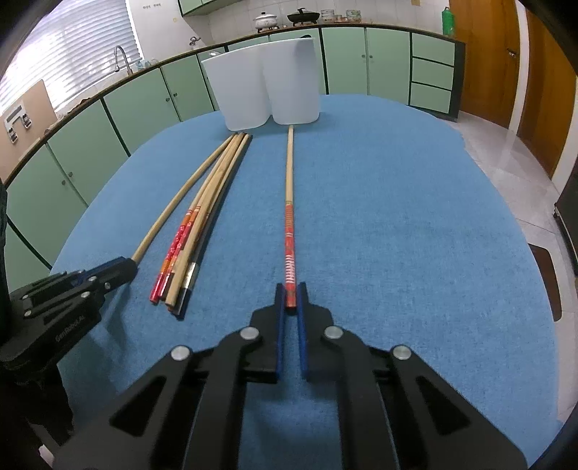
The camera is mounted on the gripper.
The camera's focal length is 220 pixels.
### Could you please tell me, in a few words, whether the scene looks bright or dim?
Bright and evenly lit

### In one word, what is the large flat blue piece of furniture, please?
Table

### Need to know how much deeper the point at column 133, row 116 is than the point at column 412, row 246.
approximately 87.4 centimeters

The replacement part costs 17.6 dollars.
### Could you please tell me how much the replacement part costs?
17.6 dollars

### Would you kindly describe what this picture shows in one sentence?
A black gripper reaches over a blue table holding several chopsticks and two white ribbed cups, with green kitchen cabinets behind.

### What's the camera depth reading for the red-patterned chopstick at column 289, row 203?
approximately 17.4 centimeters

